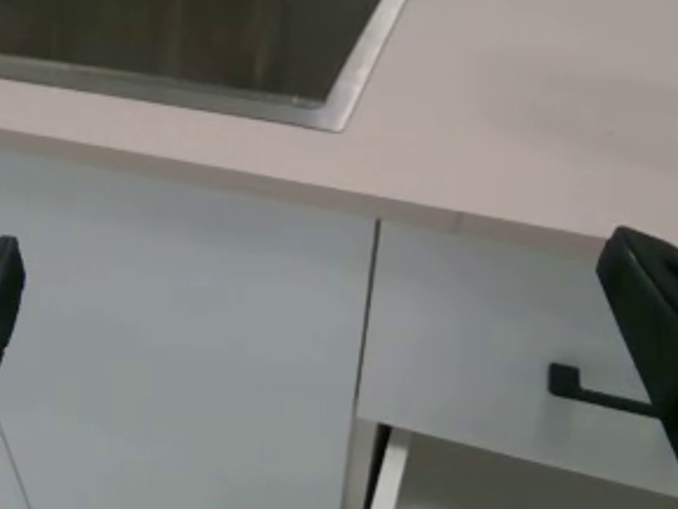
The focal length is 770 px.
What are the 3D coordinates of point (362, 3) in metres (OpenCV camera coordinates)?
(0.021, -0.267, 0.844)

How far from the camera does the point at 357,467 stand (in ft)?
2.232

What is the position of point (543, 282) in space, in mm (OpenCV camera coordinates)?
(130, 19, 517)

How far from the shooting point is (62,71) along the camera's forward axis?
23.24 inches

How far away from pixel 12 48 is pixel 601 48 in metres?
0.702

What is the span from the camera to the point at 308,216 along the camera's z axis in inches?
20.54

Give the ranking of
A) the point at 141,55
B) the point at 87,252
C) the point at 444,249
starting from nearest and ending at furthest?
the point at 444,249 < the point at 87,252 < the point at 141,55

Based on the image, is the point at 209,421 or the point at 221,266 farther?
the point at 209,421

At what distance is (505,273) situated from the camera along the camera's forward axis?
518 mm

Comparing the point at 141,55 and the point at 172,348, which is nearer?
the point at 172,348

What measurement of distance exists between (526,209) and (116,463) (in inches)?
19.71

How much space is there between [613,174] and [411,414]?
236mm

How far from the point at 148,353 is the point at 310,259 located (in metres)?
0.194

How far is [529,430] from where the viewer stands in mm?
600

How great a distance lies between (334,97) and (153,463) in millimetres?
405

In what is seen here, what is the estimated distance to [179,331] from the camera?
2.038 ft

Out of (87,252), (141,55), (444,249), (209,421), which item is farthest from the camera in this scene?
(141,55)

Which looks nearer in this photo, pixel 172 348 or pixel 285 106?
pixel 285 106

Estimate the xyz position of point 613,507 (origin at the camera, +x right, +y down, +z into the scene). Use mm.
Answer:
(275, 257, 792)

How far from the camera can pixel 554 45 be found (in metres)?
0.687

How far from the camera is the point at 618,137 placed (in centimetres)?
56.2

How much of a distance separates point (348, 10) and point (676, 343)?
2.610 feet

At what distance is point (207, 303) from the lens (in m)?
0.594
